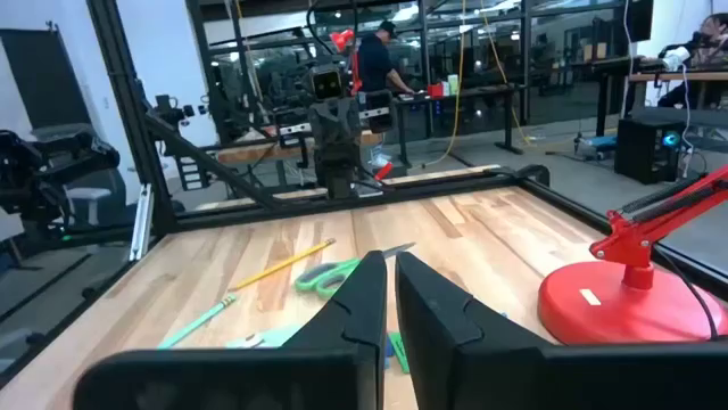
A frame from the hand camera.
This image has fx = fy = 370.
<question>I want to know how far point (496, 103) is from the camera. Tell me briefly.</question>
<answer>From where the picture was taken, point (496, 103) is about 15.0 feet away.</answer>
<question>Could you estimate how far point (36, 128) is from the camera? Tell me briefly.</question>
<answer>Measured from the camera, point (36, 128) is 9.3 feet away.</answer>
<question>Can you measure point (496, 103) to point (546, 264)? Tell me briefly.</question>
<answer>The 3D distance between point (496, 103) and point (546, 264) comes to 14.9 feet.</answer>
